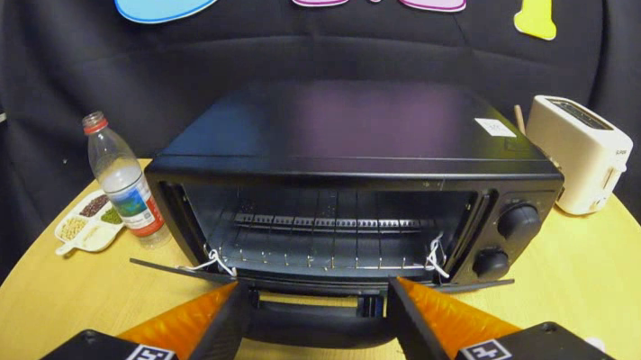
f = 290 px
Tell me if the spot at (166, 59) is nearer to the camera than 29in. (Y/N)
Y.
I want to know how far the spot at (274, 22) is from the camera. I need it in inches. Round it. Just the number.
19
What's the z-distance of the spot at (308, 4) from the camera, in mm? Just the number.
455
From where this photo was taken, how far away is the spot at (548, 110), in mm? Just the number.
388
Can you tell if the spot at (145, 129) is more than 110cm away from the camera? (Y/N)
N.
